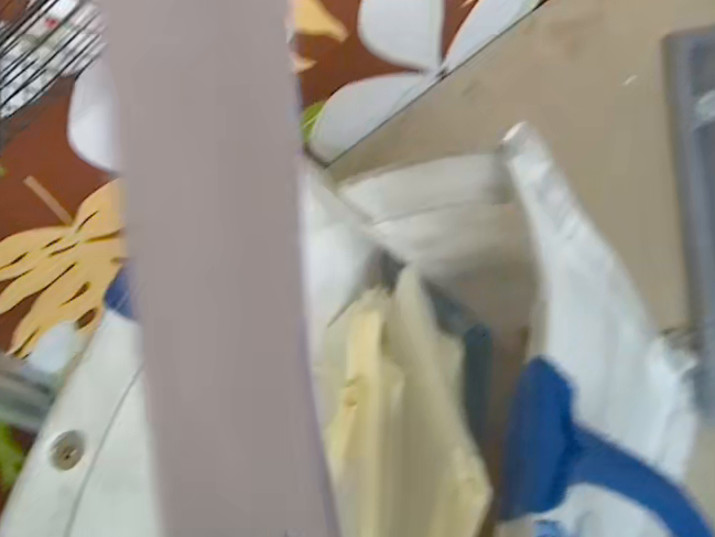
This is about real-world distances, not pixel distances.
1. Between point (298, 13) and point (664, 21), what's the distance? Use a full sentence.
The distance from point (298, 13) to point (664, 21) is 240 mm.
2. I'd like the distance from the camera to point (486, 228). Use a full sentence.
The distance between the lens and point (486, 228) is 277 mm.
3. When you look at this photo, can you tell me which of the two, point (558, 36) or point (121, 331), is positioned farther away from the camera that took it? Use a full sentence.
As for point (558, 36) and point (121, 331), the farther away is point (558, 36).
